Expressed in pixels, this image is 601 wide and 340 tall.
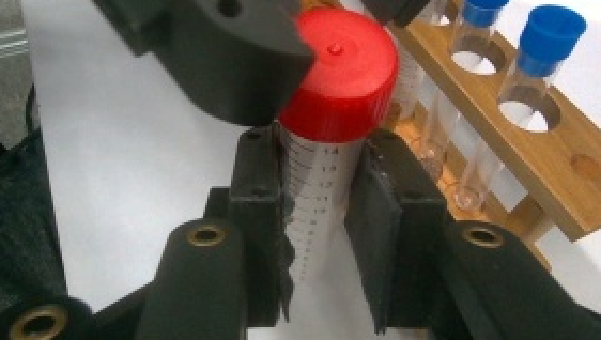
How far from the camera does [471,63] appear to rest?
18.5 cm

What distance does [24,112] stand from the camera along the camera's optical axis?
101.5cm

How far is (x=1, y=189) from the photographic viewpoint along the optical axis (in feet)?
0.942

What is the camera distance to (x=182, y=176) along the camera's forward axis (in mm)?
245

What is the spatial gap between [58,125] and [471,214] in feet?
0.742

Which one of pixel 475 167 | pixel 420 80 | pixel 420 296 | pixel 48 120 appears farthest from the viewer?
pixel 48 120

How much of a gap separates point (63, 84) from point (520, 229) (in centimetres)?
25.7

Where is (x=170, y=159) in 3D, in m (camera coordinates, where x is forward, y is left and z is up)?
(0.250, 0.071, 0.006)

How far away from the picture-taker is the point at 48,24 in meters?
0.298

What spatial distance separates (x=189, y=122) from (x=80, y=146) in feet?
0.201

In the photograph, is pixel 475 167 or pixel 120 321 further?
pixel 475 167

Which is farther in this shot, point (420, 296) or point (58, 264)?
point (58, 264)

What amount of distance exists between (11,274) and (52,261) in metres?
0.022

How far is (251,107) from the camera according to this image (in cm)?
6.6

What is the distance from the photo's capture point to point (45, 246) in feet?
0.885

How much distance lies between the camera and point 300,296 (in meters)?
0.217

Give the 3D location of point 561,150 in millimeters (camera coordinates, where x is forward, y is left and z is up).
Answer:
(164, -89, 7)

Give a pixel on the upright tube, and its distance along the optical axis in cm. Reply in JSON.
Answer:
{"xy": [311, 193], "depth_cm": 8.4}
